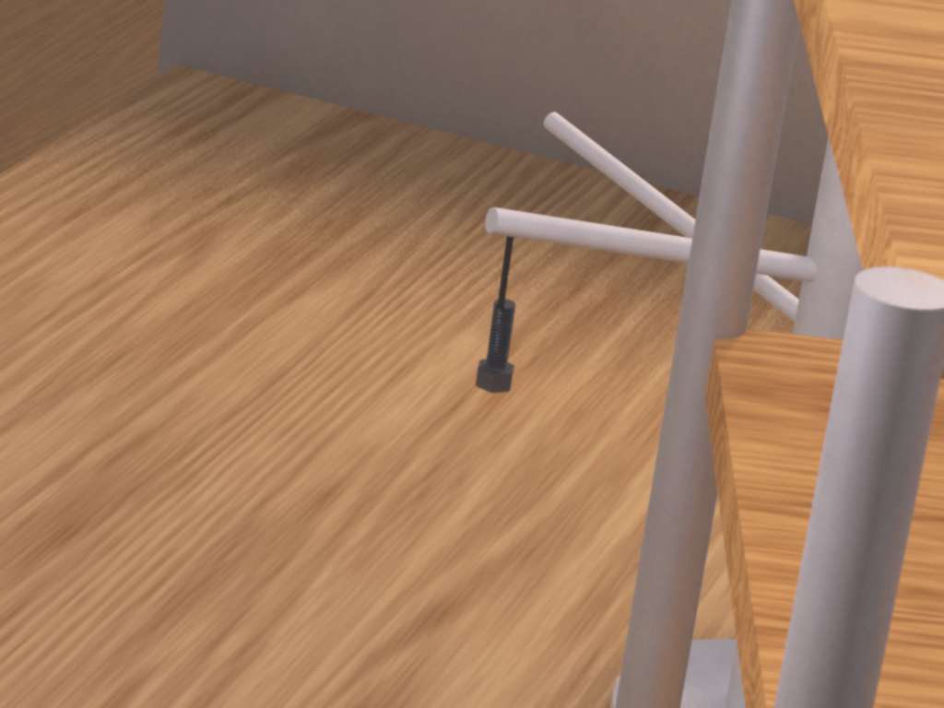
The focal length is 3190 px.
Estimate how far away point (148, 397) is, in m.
1.456
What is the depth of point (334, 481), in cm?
140.3
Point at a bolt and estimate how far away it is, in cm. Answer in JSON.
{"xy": [496, 362], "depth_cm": 112.3}
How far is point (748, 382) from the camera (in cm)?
86.9
